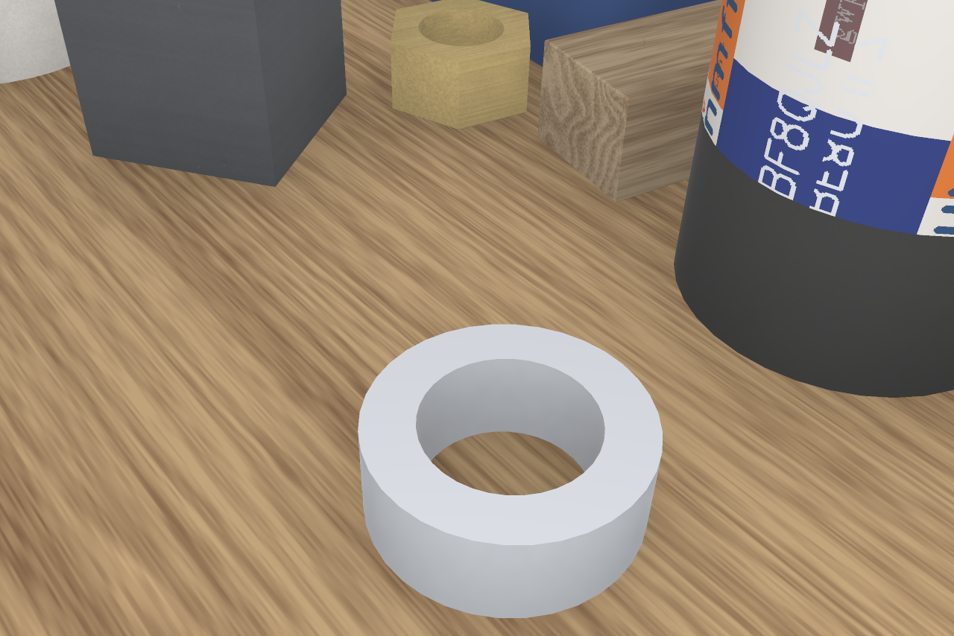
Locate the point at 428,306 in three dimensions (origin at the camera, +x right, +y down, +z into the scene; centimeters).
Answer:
(-1.1, -0.3, 22.6)

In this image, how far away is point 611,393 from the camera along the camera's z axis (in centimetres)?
17.9

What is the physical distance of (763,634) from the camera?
165 mm

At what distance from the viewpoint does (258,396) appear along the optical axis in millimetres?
204

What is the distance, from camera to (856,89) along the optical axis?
0.171m

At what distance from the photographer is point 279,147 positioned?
25.8 cm

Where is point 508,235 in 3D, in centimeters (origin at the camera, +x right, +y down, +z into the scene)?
(0.8, -2.0, 24.8)

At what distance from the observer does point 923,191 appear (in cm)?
17.7

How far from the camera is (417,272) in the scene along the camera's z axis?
0.236m

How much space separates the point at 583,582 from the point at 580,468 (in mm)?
30

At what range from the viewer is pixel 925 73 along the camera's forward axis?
0.165 m

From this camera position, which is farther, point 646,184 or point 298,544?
point 646,184

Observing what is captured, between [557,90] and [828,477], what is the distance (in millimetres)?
125

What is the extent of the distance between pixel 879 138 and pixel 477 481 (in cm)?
9.2

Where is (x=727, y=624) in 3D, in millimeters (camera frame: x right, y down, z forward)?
(41, 50, 166)

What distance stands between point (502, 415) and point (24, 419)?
9.2 centimetres

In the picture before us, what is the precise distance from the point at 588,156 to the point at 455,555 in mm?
136

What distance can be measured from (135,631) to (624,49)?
0.589 feet

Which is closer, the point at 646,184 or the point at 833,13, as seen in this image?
the point at 833,13

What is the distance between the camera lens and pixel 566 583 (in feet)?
0.534

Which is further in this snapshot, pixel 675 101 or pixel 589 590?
pixel 675 101
